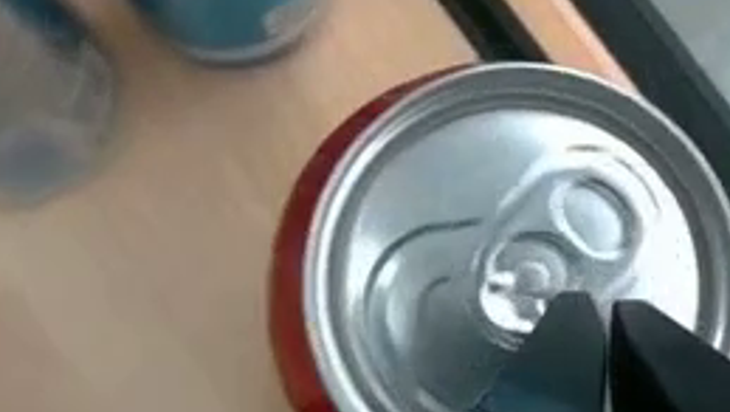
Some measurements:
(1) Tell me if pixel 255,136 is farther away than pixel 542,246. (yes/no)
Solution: Yes.
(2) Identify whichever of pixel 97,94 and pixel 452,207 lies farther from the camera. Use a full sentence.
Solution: Given pixel 97,94 and pixel 452,207, the farther one from the lens is pixel 97,94.
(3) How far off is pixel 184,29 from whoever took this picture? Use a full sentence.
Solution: Pixel 184,29 lies at roughly 21.0 cm from the camera.
